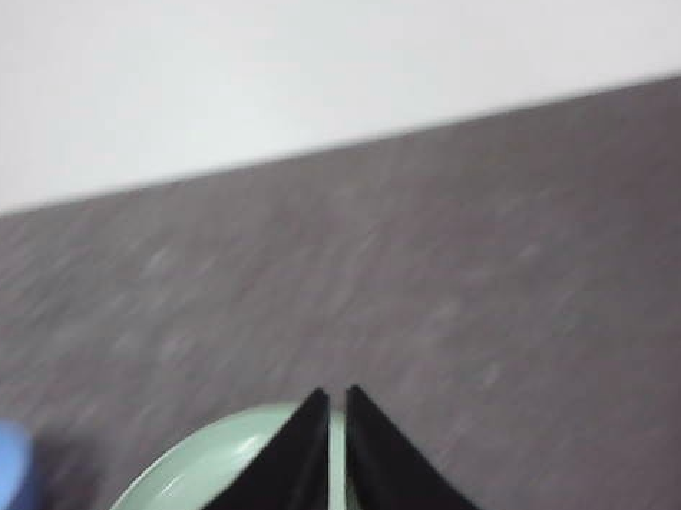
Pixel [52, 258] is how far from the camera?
about 0.813 m
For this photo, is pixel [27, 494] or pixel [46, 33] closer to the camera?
pixel [27, 494]
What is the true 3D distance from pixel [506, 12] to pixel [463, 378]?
about 0.416 m
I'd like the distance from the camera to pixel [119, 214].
about 0.861 m
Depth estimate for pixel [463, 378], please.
about 0.442 m
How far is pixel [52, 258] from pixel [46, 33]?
about 0.280 m
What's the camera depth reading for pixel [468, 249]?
about 0.553 m
